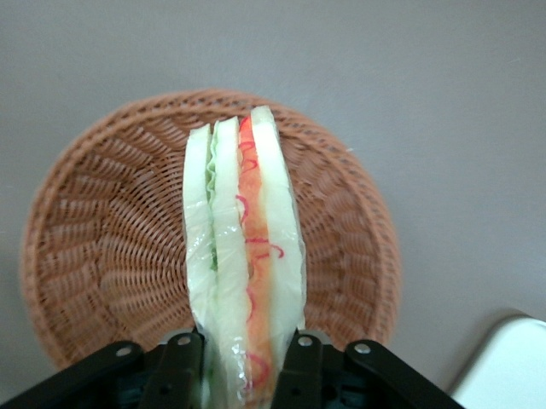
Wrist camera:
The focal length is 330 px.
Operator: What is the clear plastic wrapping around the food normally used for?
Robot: It is used to keep the food fresh, clean and held together.
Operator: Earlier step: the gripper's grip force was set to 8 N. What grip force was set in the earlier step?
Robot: The grip force was set to 8 N.
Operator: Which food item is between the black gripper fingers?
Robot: A wrapped sandwich is between the black gripper fingers.
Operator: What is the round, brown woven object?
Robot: A wicker basket
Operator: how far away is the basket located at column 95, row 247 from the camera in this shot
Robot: roughly 292 millimetres
